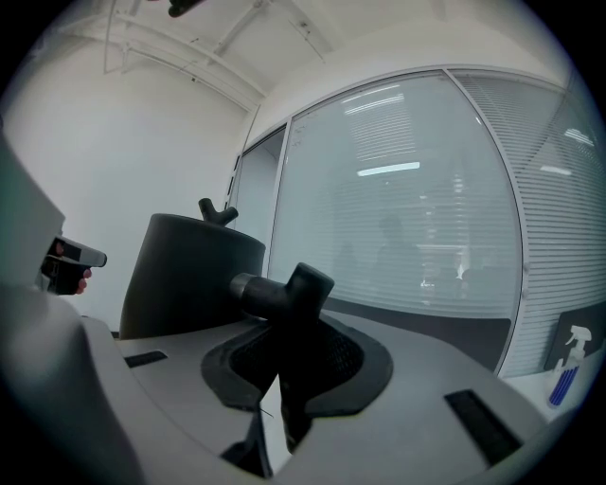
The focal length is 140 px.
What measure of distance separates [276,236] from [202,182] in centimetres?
140.6

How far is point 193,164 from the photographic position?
138.8cm

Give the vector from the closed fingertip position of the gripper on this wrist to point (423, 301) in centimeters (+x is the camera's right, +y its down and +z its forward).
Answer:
(46.8, 18.1, 31.7)

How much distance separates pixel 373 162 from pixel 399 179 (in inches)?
6.26

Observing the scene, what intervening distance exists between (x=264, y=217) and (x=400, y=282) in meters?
1.368

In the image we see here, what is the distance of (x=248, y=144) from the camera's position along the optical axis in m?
1.497

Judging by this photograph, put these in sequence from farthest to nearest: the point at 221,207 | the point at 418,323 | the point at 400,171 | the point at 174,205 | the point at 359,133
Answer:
the point at 221,207, the point at 174,205, the point at 359,133, the point at 400,171, the point at 418,323

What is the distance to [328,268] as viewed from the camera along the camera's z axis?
0.682 metres

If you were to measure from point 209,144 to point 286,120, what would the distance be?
1.161 metres

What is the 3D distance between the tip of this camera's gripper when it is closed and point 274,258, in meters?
0.821

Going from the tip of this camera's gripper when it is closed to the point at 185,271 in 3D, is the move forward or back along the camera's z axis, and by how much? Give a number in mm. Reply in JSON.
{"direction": "back", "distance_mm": 32}

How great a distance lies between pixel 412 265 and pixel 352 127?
2.711 ft

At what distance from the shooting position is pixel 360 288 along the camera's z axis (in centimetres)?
57.9

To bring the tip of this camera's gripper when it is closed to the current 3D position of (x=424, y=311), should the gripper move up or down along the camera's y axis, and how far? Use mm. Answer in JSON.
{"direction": "down", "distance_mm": 217}

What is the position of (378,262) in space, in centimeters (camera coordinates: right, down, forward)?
(31.7, 9.4, 55.3)

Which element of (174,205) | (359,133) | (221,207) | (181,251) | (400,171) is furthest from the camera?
(221,207)

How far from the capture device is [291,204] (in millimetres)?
893

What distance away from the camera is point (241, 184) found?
173.1 centimetres

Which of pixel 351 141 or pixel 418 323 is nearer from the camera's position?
pixel 418 323

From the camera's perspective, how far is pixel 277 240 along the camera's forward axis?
2.988 ft

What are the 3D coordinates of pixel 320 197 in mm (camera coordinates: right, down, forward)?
(101, -238, 772)

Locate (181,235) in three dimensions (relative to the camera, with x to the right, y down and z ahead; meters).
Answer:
(-0.077, -0.003, 0.075)

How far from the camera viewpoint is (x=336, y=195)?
71.4 centimetres

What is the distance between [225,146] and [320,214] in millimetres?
1935

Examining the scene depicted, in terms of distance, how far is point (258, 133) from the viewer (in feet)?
4.593

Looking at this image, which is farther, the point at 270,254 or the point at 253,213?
the point at 253,213

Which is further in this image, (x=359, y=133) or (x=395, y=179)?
(x=359, y=133)
